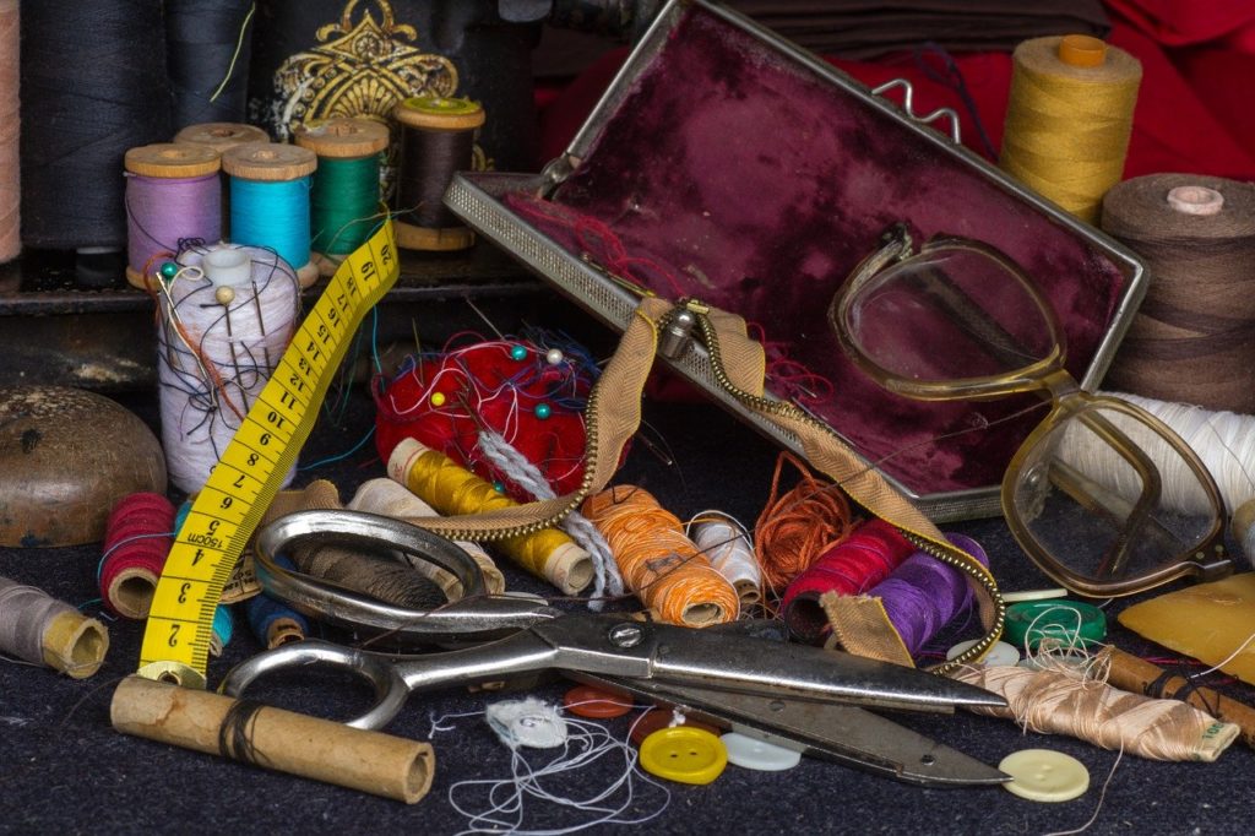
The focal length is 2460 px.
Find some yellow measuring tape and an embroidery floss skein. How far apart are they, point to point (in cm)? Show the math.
Yellow measuring tape: pixel (256, 466), depth: about 74.5 cm
Embroidery floss skein: pixel (1102, 712), depth: about 69.4 cm
Offset across the image: about 25.6 cm
Depth offset = 74.5 - 69.4 = 5.1 cm
Straight-line distance = sqrt(offset across the image^2 + depth offset^2) = sqrt(25.6^2 + 5.1^2) = 26.1 cm
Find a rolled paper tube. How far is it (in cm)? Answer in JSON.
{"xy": [275, 738], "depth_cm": 65.1}
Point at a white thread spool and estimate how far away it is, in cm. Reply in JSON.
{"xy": [219, 351], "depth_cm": 79.8}
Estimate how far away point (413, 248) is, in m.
0.924
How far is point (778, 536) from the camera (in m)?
0.790
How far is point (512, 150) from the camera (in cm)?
95.3
